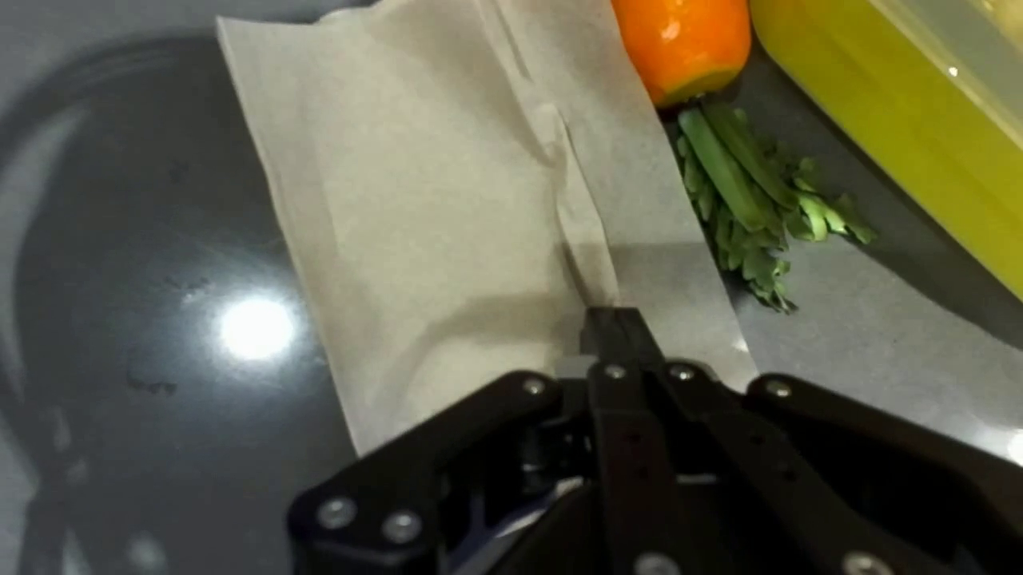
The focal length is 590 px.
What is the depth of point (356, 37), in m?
0.182
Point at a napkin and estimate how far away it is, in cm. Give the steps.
Position in the image: (431, 183)
Opposite edges: (294, 265), (668, 141)
Apparent span = sqrt((668 - 294)**2 + (265 - 141)**2) = 394 px
Physical span ~ 11.7 cm
Depth = focal length * physical span / apparent span = 590 * 11.7 / 394 = 17.5 cm
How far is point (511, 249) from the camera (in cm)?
18.1
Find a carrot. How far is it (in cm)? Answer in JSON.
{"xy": [682, 43], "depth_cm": 15.9}
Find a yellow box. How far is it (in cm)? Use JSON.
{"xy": [887, 120], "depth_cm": 16.6}
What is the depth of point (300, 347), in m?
0.185
